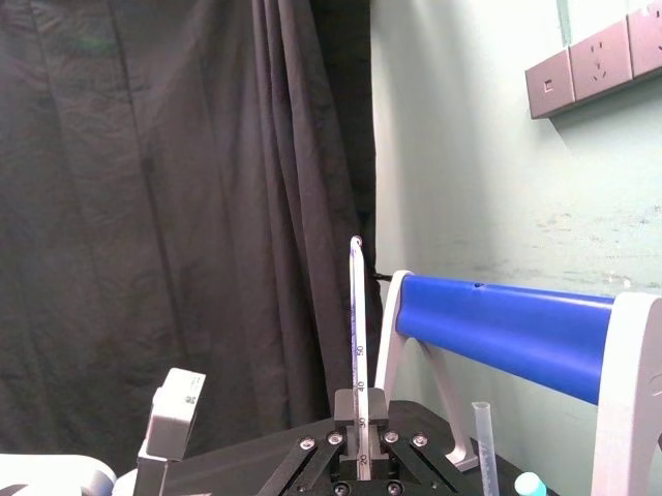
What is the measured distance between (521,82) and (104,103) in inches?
39.96

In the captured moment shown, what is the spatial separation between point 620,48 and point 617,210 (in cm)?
23.0

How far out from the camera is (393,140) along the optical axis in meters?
1.215

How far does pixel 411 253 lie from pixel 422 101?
428 mm

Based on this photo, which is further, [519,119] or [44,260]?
[44,260]

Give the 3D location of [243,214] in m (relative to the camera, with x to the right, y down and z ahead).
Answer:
(-0.250, -0.110, 1.117)

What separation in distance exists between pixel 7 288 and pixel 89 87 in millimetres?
571

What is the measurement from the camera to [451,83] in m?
0.933

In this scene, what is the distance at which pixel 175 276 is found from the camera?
1.113 metres

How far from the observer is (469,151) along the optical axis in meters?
0.917

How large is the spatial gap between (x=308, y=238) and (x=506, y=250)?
42.1cm

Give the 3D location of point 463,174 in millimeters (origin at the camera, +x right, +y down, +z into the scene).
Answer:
(299, -187, 944)

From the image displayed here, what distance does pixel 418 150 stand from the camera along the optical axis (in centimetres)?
110.2

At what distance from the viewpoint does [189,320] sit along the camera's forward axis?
1122 mm

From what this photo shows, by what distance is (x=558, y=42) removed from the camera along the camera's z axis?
670mm

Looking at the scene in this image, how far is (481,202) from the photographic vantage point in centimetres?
90.7

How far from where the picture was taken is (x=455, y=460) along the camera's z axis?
0.536 meters

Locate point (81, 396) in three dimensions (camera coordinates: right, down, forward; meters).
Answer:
(-0.684, 0.383, 1.088)

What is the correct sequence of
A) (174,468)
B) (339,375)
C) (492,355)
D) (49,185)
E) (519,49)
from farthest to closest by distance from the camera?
(49,185) → (339,375) → (519,49) → (174,468) → (492,355)

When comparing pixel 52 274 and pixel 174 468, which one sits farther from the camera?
pixel 52 274

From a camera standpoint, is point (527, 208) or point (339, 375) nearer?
point (527, 208)

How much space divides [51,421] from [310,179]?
3.127 ft

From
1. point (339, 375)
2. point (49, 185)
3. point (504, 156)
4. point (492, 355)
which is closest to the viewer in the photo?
point (492, 355)
